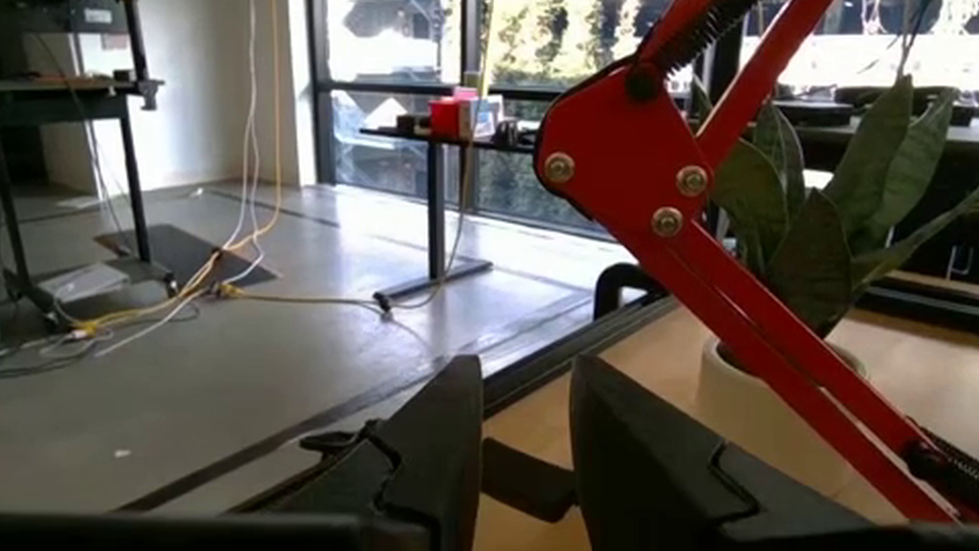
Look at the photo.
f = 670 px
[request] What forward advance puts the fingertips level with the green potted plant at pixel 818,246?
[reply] About 0.235 m
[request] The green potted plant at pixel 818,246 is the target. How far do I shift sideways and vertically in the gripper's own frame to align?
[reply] 0.173 m right; 0.051 m down
